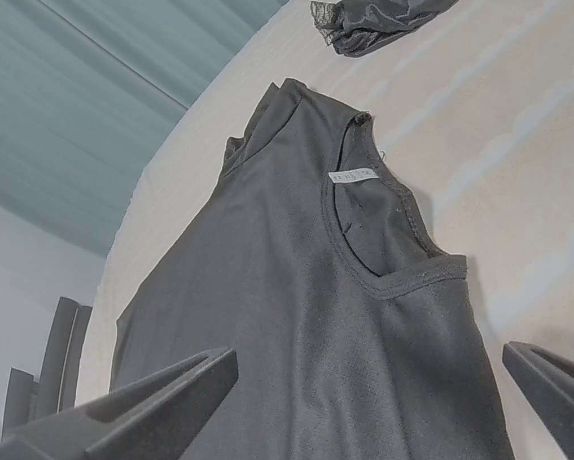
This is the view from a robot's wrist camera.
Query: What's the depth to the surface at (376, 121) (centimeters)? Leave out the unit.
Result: 24.1
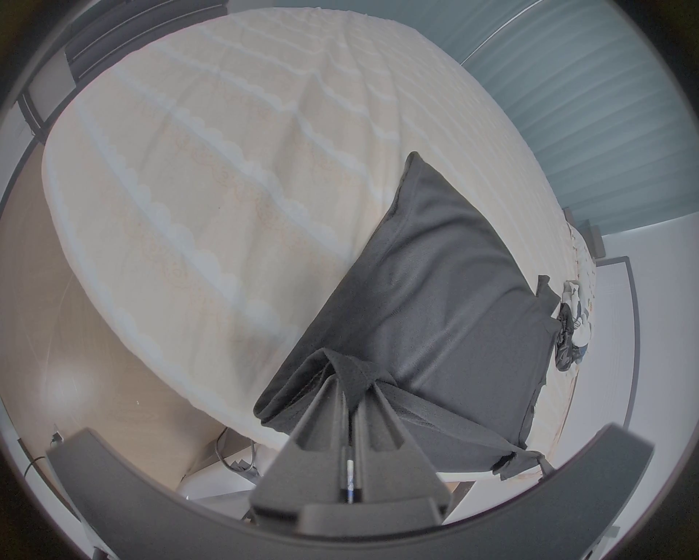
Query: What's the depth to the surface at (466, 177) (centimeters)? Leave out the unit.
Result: 24.9
